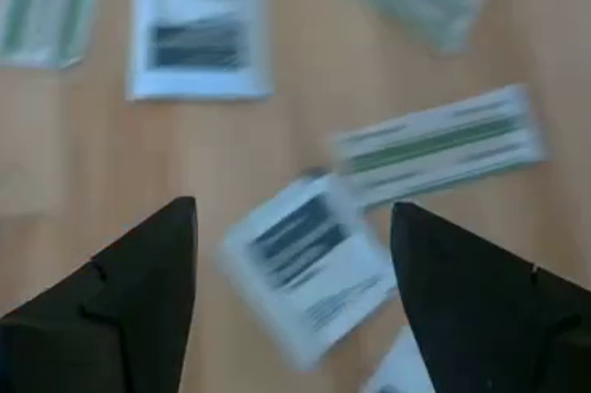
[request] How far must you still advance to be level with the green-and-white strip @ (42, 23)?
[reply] 10.3 cm or so.
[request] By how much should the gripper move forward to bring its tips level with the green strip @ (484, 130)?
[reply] That'd be 11.8 cm.
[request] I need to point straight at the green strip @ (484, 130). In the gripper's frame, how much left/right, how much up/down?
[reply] Go 9.1 cm to the right and 2.1 cm down.
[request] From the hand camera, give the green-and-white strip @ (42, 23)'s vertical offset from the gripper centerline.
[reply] Jog 2.7 cm up.
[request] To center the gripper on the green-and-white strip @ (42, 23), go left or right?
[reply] I'd say left.
